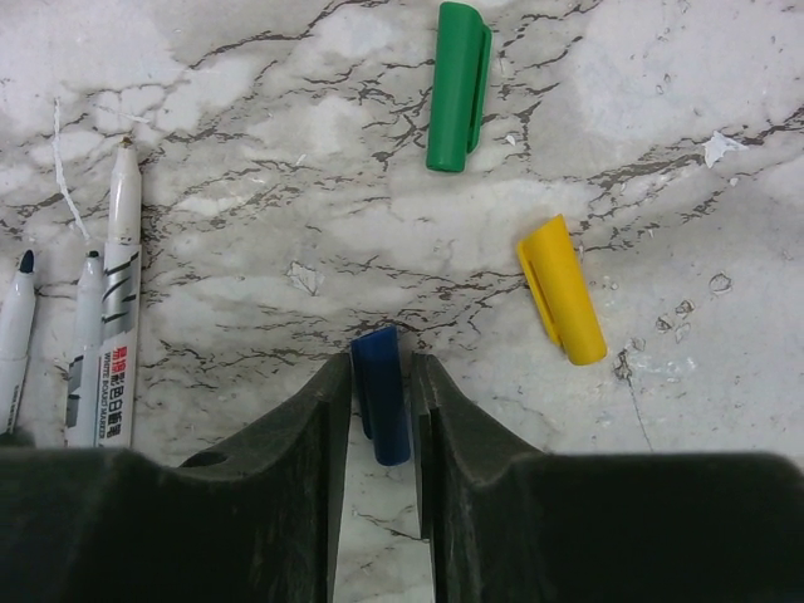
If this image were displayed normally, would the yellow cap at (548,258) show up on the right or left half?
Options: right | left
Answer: right
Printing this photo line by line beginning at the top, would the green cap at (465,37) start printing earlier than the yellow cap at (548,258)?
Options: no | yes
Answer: yes
